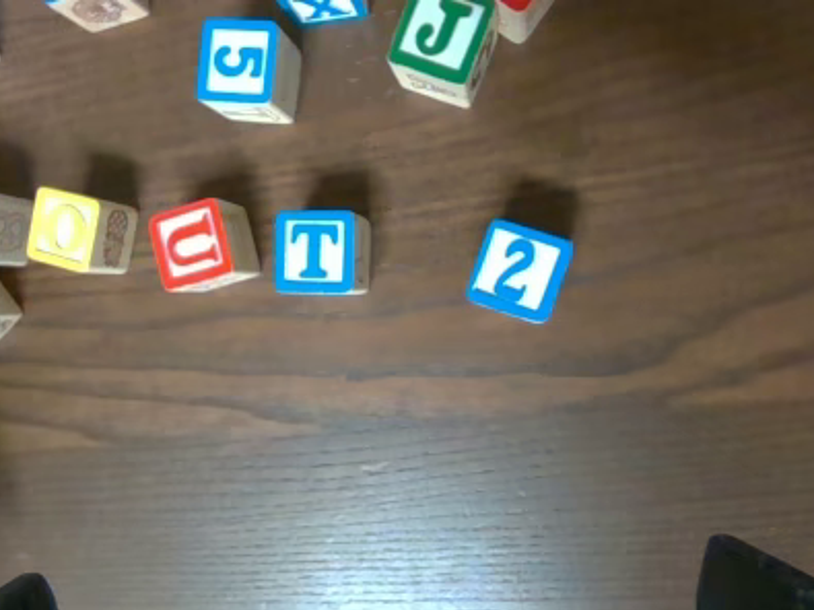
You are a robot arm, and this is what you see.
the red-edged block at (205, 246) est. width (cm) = 4.0
